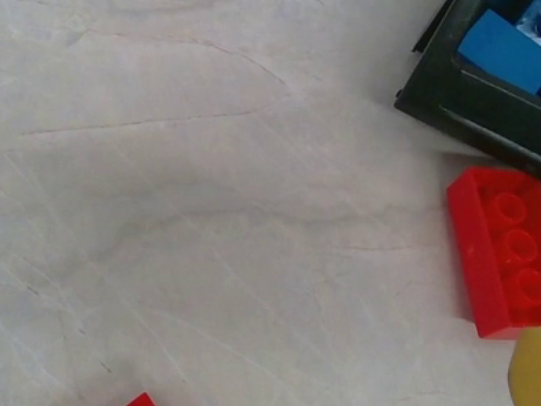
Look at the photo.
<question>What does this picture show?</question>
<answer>It shows a mostly bare, pale marbled surface with a red toy brick and part of a dark container with blue contents along the right side.</answer>
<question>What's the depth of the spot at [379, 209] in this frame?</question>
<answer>Roughly 23.5 cm.</answer>
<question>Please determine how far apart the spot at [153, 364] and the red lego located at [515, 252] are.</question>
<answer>Roughly 14.3 cm.</answer>
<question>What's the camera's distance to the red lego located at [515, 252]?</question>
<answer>Roughly 21.6 cm.</answer>
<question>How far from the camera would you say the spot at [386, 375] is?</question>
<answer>Roughly 21.2 cm.</answer>
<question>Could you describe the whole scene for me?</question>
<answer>A pale, greyish surface with thin cracks, streaks and scratches fills most of the view. On the right, a red studded toy brick sits below a dark container holding something blue, with a rounded yellowish shape at the edge beneath the brick. A small red corner of something also pokes in at the bottom left.</answer>
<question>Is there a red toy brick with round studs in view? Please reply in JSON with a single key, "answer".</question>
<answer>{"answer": "yes"}</answer>
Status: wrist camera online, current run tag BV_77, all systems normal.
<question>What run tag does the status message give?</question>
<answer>BV_77</answer>
